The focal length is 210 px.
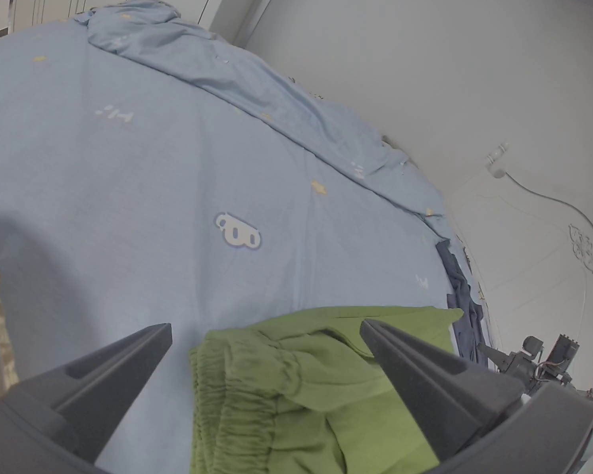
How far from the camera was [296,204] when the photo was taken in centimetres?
28.1

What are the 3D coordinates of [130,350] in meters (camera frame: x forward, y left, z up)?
(0.055, 0.060, -0.044)

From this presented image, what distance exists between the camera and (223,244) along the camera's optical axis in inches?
7.20

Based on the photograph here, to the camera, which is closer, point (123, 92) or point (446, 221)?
point (123, 92)

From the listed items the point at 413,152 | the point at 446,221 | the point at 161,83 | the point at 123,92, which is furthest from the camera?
the point at 413,152

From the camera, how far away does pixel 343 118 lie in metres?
0.54

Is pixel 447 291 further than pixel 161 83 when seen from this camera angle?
Yes

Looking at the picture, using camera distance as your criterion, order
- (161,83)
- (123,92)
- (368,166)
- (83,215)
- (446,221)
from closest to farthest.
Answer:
(83,215), (123,92), (161,83), (368,166), (446,221)

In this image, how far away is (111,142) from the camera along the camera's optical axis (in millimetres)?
151

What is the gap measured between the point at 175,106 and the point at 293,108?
0.843 ft

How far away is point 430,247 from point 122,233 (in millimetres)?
727

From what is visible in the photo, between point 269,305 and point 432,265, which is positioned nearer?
point 269,305

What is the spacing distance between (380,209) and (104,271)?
19.73 inches

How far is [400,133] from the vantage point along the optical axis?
1.37 metres

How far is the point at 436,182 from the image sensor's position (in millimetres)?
1282

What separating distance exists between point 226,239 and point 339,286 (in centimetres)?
14.8

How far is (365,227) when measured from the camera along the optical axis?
0.38 metres

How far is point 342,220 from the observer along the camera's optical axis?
0.34m

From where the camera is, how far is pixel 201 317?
0.14 m

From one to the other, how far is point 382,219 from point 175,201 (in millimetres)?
410

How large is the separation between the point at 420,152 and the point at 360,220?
61.48 inches

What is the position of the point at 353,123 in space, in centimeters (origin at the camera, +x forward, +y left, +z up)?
(57.1, -18.1, 34.0)

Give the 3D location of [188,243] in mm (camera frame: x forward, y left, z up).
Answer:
(161, 93, -6)
